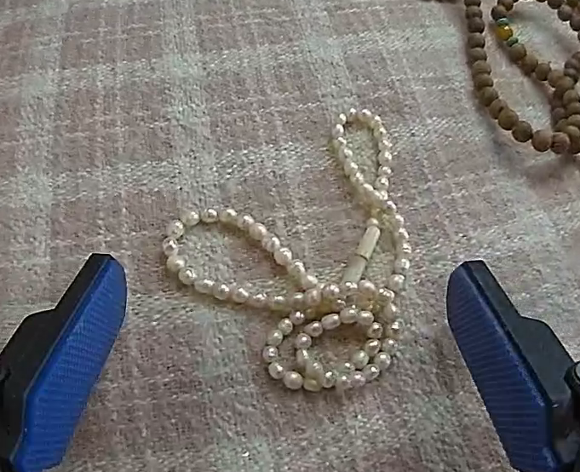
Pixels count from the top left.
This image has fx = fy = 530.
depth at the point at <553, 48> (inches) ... 7
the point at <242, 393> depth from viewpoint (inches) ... 5
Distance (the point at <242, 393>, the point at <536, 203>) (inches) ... 4
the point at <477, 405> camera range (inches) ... 5
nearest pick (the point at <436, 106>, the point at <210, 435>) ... point at <210, 435>
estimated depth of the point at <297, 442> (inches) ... 5
